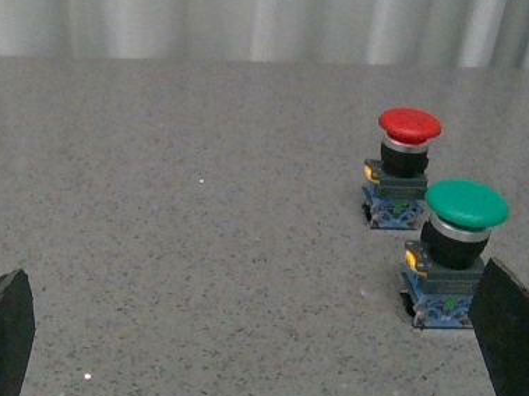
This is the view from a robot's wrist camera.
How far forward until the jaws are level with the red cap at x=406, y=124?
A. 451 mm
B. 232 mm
B
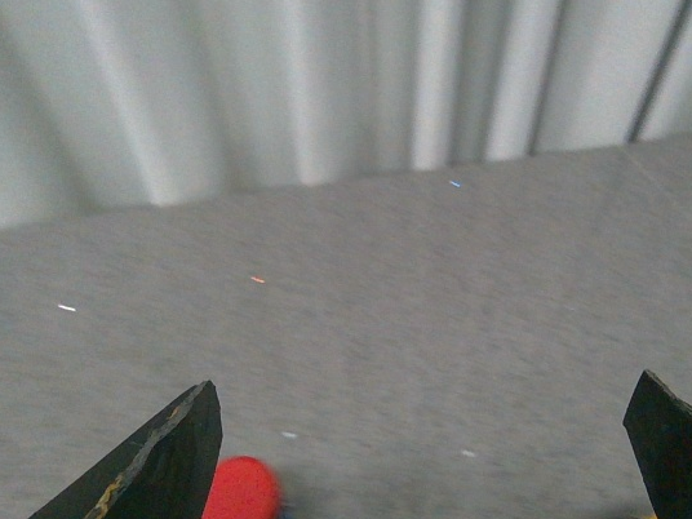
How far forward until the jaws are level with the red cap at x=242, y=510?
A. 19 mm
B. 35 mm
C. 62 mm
C
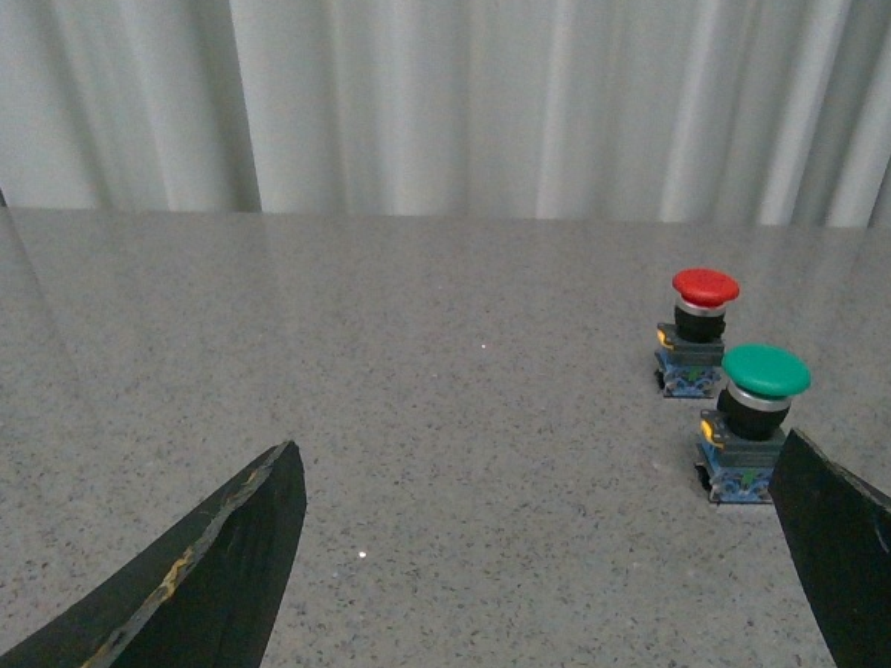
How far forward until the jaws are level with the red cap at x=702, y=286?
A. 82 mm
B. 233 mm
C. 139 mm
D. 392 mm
B
